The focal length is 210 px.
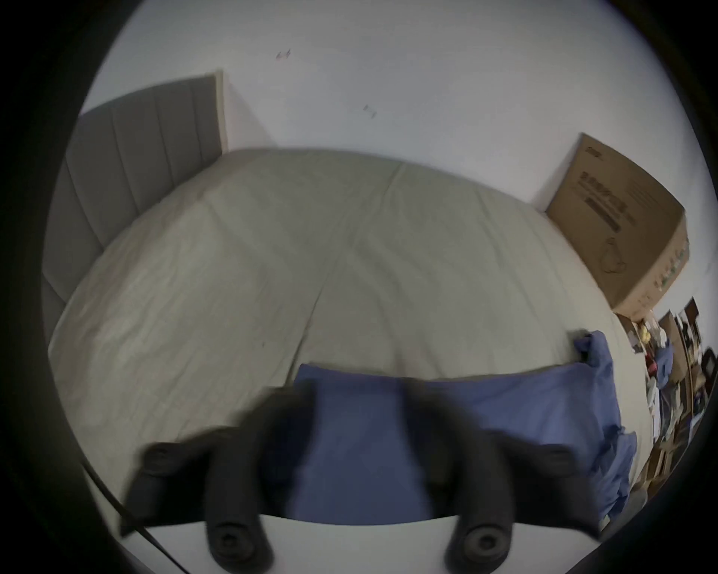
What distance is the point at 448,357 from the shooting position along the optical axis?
0.710ft

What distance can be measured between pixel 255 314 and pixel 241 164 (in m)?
0.571

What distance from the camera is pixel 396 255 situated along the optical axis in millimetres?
312

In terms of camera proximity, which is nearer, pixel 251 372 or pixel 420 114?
pixel 251 372

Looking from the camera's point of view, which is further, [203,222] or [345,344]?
[203,222]

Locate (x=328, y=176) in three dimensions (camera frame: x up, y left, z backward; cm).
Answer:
(27.7, 7.8, -48.1)

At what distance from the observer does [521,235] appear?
1.511 feet

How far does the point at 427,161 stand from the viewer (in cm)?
70.4

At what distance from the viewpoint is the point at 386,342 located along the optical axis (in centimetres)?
22.0

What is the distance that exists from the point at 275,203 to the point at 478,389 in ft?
1.419

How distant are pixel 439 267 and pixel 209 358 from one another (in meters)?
0.327

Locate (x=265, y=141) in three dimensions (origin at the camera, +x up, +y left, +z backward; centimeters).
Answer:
(58.7, 37.7, -66.7)

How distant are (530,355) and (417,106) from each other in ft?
2.622

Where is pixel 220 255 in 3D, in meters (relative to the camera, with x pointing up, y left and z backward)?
(0.047, 0.204, -0.267)

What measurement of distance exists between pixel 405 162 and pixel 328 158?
0.278 m

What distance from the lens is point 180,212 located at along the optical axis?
1.095 feet

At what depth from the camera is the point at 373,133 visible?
0.645 m

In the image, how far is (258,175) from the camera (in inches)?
18.08

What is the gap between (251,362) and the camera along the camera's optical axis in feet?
0.605

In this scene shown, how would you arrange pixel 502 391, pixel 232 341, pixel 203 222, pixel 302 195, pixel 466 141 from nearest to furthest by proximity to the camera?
pixel 502 391 → pixel 232 341 → pixel 203 222 → pixel 302 195 → pixel 466 141

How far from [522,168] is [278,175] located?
94.7 centimetres

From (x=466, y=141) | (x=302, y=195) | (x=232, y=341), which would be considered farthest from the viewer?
(x=466, y=141)

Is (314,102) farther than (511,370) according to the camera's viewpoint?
Yes
